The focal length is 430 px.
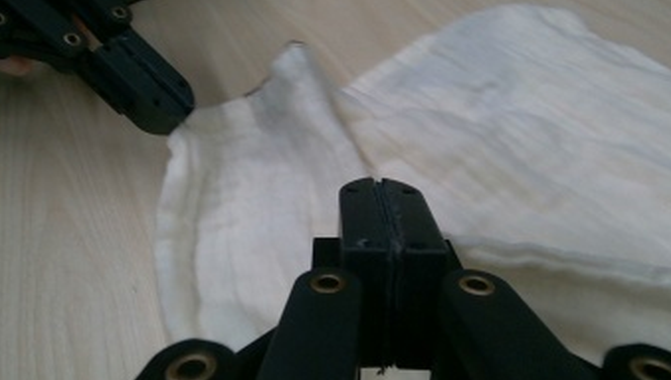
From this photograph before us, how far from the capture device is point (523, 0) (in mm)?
247

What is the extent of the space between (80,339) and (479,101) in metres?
0.20

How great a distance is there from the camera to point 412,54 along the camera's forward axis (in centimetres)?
23.3

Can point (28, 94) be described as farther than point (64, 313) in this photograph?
Yes

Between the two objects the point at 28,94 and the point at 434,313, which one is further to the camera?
the point at 28,94

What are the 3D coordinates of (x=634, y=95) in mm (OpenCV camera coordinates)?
(141, -44, 201)

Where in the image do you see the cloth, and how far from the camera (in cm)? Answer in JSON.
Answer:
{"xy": [529, 123], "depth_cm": 19.9}

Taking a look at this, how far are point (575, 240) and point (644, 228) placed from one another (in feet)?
0.09

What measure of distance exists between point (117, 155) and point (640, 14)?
28.6 centimetres

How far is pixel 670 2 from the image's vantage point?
0.23 meters

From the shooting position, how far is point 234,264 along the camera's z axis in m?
0.18

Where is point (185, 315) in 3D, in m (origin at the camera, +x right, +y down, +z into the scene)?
(-0.058, 0.048, 0.166)

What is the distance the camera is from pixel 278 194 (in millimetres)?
192

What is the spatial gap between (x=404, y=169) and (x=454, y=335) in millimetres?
129

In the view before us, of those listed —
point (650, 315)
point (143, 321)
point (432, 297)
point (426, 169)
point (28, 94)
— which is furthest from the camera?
point (28, 94)

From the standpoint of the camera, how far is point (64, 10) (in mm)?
180

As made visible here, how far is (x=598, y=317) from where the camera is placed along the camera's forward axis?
0.14 m

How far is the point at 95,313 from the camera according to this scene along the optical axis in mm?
171
